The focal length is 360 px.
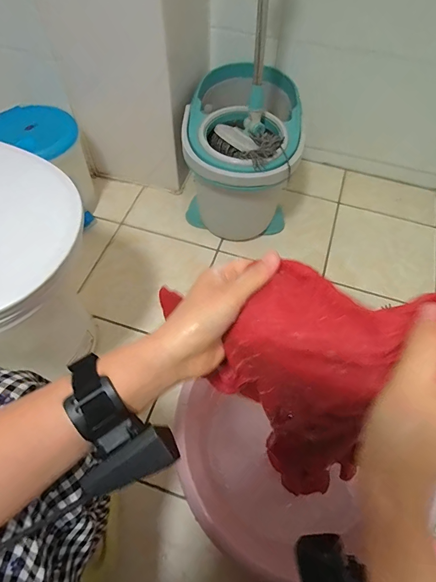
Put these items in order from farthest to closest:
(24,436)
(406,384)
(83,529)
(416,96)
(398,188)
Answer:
(398,188), (416,96), (83,529), (24,436), (406,384)

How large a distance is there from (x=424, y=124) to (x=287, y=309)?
121.0 centimetres

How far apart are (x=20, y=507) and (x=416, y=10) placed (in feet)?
4.595

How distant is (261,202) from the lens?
103.7 centimetres

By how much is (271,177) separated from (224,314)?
0.635 meters

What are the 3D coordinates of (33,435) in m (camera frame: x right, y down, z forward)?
(-0.127, 0.099, 0.250)

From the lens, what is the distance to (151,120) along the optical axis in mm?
1046

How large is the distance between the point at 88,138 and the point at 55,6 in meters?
0.323

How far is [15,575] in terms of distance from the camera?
1.000 feet

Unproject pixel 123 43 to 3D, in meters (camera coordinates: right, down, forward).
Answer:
(-0.244, -0.638, 0.940)

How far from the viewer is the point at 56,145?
0.934 meters

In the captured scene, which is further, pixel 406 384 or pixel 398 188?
pixel 398 188

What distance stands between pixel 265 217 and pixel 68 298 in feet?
1.969

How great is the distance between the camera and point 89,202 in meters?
1.104

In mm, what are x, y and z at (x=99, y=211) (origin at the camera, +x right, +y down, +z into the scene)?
(-371, -251, 1142)

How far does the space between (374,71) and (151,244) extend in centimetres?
90.0

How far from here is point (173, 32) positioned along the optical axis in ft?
2.899

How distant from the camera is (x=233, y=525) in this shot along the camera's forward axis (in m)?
0.718

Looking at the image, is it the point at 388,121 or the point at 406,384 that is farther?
the point at 388,121

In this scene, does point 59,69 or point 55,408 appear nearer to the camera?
point 55,408

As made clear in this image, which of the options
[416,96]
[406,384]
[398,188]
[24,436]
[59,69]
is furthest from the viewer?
[398,188]

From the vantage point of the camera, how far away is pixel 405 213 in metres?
1.204

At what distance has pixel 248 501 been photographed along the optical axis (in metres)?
0.738
